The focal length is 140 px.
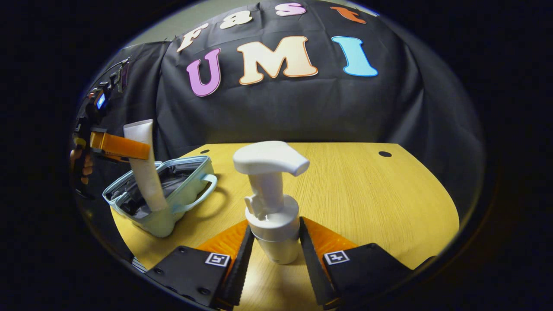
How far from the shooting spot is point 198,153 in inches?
27.22

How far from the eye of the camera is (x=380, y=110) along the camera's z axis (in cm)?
45.7

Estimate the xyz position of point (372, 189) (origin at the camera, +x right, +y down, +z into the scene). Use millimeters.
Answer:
(231, 83, 270)

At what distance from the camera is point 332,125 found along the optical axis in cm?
56.6

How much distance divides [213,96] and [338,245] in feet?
2.666

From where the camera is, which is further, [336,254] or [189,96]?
[189,96]

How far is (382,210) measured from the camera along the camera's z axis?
20.5 cm

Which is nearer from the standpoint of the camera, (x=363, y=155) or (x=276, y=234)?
(x=276, y=234)

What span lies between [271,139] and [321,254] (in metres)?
0.636

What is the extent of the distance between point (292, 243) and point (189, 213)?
0.281 metres

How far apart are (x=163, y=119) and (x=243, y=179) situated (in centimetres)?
93.8

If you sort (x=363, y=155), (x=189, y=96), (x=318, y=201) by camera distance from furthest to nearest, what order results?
1. (x=189, y=96)
2. (x=363, y=155)
3. (x=318, y=201)

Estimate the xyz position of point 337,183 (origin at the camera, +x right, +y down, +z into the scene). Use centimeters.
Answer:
(15.3, 7.0, 32.3)

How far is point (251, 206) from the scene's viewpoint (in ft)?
0.297

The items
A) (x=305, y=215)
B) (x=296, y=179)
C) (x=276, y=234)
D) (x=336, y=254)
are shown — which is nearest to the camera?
(x=336, y=254)

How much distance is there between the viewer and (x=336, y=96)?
1.621ft

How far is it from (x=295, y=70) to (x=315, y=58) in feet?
0.388

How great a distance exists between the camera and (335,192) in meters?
0.293

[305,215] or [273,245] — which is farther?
[305,215]

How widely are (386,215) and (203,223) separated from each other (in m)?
0.381

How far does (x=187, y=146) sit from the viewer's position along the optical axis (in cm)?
84.0

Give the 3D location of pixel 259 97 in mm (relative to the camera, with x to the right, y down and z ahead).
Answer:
(-84, -329, 583)

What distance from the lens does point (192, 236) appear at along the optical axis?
19.9cm
